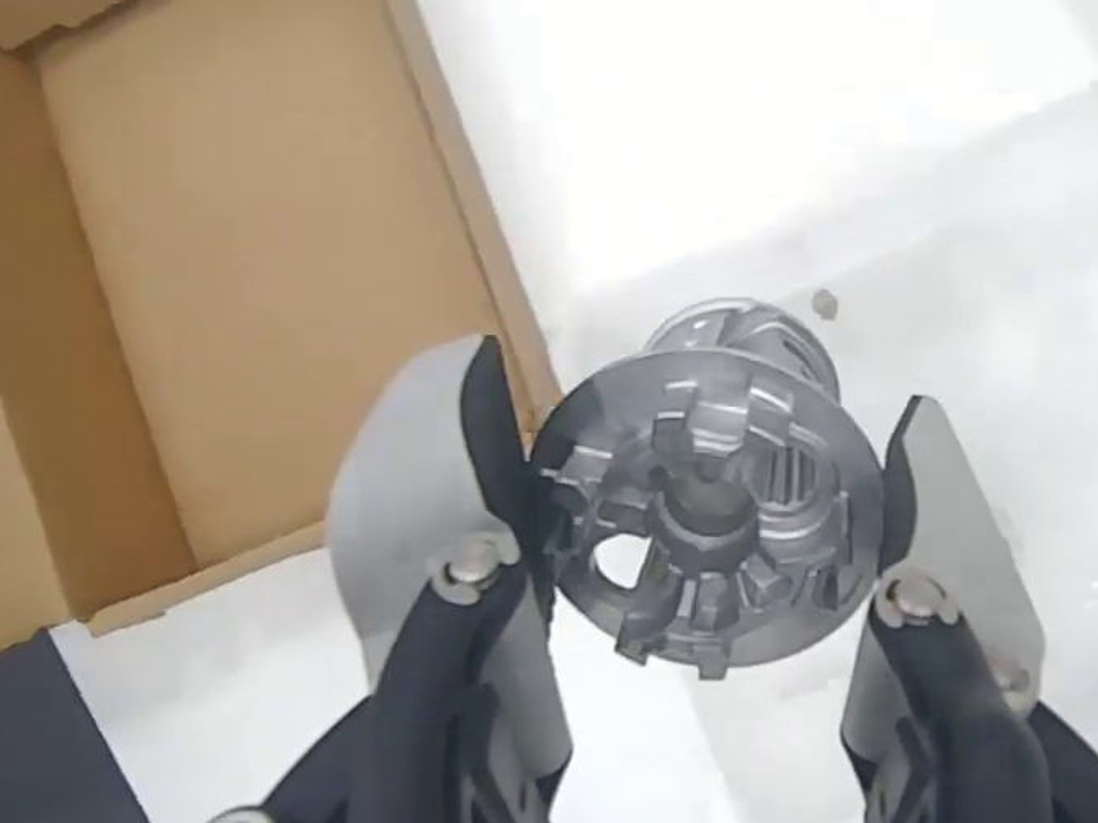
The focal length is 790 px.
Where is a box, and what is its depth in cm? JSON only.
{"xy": [36, 265], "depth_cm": 36.3}
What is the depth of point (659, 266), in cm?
35.4
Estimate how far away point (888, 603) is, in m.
0.09
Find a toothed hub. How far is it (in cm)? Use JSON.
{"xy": [718, 451], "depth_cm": 11.9}
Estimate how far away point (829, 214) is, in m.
0.34
